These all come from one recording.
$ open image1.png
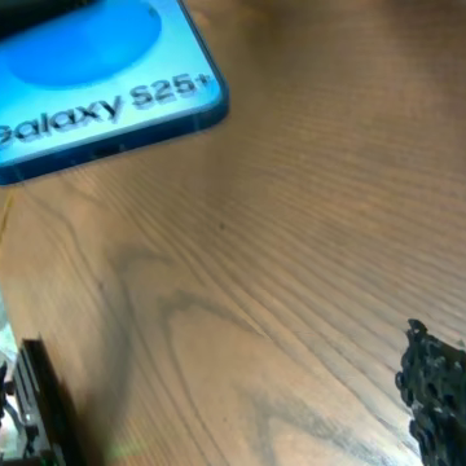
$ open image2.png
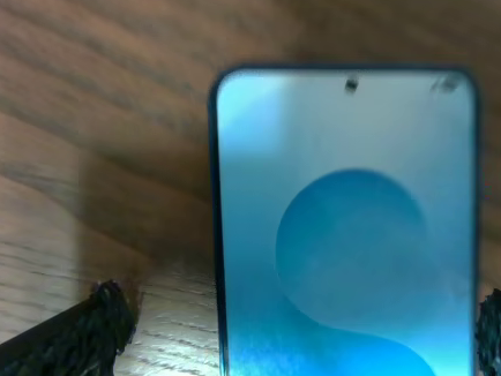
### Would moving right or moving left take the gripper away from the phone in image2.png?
left

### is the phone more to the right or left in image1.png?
left

